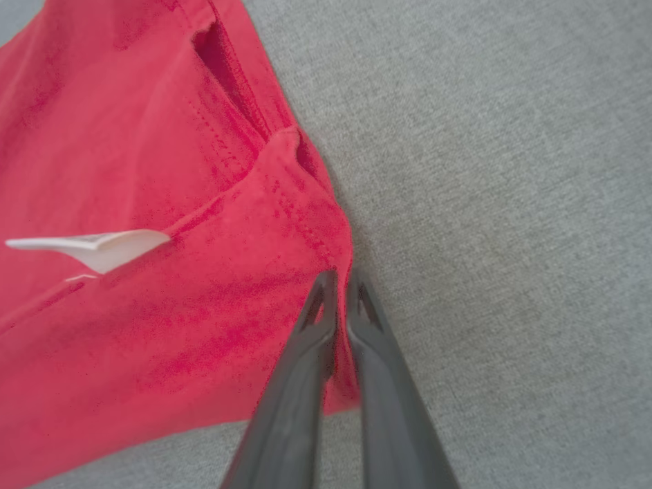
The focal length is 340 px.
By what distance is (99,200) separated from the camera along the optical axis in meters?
0.158

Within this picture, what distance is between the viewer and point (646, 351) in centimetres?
8.8

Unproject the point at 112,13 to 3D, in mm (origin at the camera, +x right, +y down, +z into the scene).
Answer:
(-103, -112, 177)

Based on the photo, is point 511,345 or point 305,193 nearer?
point 511,345

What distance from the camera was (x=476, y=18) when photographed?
0.408 ft

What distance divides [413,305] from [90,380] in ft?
0.450

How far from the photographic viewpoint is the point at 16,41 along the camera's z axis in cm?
19.9

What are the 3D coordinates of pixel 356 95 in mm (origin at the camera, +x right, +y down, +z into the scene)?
(12, -55, 130)

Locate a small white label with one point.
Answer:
(95, 246)

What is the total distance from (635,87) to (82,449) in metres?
0.250

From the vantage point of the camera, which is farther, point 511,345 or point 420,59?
point 420,59

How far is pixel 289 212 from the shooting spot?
0.128 m

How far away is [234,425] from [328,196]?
0.301 ft

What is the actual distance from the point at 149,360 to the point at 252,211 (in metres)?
0.073

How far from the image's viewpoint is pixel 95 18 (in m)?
0.179

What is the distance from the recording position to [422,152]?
0.386 ft

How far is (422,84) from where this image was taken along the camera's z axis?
0.124 m
